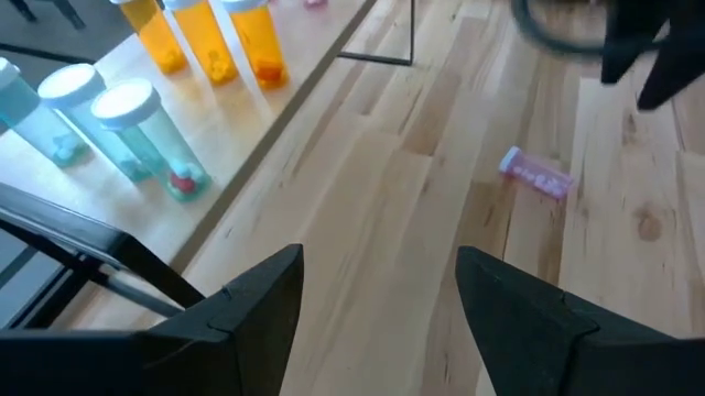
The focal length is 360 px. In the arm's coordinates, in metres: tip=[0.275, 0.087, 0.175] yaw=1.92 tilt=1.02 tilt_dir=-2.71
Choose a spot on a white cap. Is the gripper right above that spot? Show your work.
White cap: pixel (126, 105)
Where the gripper would land: (405, 387)
Error right in the image ≈ -0.105 m
Error up in the image ≈ 0.071 m
Image right, in the arm's axes = (cos(yaw), sin(yaw)) = (cos(1.92), sin(1.92)) = (-0.342, 0.940)
Image up, in the arm's axes = (-sin(yaw), cos(yaw)) = (-0.940, -0.342)
Move = error right · image right + error up · image up = -0.105 · (-0.342, 0.940) + 0.071 · (-0.940, -0.342) = (-0.031, -0.123) m
Target = tip + move = (0.275, 0.087) + (-0.031, -0.123) = (0.244, -0.036) m
Length of the move = √((-0.031)² + (-0.123)²) = 0.127 m
Lined up (within 0.02 m)? 0.127 ≥ 0.02, so no
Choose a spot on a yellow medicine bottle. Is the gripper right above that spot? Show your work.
Yellow medicine bottle: pixel (256, 37)
Where the gripper would land: (405, 387)
Error right in the image ≈ -0.072 m
Error up in the image ≈ 0.159 m
Image right, in the arm's axes = (cos(yaw), sin(yaw)) = (cos(1.92), sin(1.92)) = (-0.342, 0.940)
Image up, in the arm's axes = (-sin(yaw), cos(yaw)) = (-0.940, -0.342)
Move = error right · image right + error up · image up = -0.072 · (-0.342, 0.940) + 0.159 · (-0.940, -0.342) = (-0.125, -0.122) m
Target = tip + move = (0.275, 0.087) + (-0.125, -0.122) = (0.150, -0.035) m
Length of the move = √((-0.125)² + (-0.122)²) = 0.175 m
Lined up (within 0.02 m)? 0.175 ≥ 0.02, so no
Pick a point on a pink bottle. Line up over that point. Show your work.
Pink bottle: pixel (552, 182)
Where the gripper would land: (405, 387)
Error right in the image ≈ 0.154 m
Error up in the image ≈ 0.171 m
Image right, in the arm's axes = (cos(yaw), sin(yaw)) = (cos(1.92), sin(1.92)) = (-0.342, 0.940)
Image up, in the arm's axes = (-sin(yaw), cos(yaw)) = (-0.940, -0.342)
Move = error right · image right + error up · image up = 0.154 · (-0.342, 0.940) + 0.171 · (-0.940, -0.342) = (-0.213, 0.086) m
Target = tip + move = (0.275, 0.087) + (-0.213, 0.086) = (0.062, 0.173) m
Length of the move = √((-0.213)² + 0.086²) = 0.230 m
Lined up already (within 0.02 m)? 0.230 ≥ 0.02, so no
